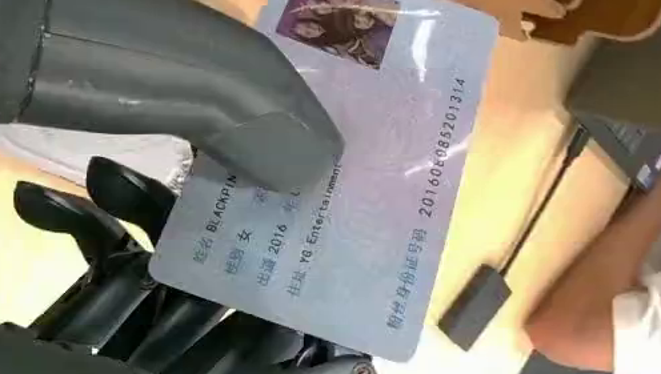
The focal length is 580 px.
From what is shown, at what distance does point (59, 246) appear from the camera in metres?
0.26

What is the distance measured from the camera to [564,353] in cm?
62.1

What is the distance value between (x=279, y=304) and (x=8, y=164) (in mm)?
166

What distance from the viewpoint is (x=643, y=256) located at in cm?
63.5

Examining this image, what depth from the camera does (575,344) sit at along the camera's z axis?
1.995 feet

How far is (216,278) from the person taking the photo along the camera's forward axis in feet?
0.40

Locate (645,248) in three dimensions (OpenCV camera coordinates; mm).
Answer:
(348, 68, 637)

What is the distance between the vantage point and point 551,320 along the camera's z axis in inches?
24.58

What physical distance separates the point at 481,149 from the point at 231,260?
1.181 ft

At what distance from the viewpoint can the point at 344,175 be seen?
0.422ft

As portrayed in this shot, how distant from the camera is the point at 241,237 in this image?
0.12 meters

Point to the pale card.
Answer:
[356,157]

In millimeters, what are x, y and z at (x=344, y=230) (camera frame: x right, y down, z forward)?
(3, 10, 127)
